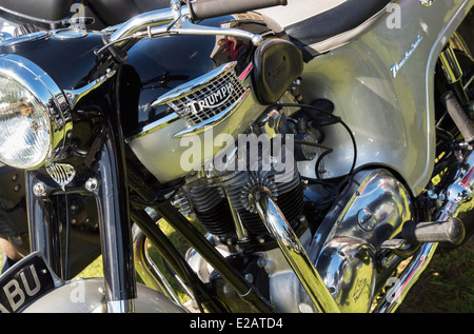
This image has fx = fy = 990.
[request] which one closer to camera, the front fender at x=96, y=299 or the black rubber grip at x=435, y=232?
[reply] The closer one is the front fender.
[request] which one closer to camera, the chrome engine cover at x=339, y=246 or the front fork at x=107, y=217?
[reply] The closer one is the front fork.
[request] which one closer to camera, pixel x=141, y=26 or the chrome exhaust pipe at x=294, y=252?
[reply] The closer one is pixel x=141, y=26.
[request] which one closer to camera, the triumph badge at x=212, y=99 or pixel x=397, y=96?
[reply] The closer one is the triumph badge at x=212, y=99.
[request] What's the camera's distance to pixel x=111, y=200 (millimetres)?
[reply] It's about 1738mm away.
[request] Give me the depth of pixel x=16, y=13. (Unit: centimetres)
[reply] Maybe 184.3cm.
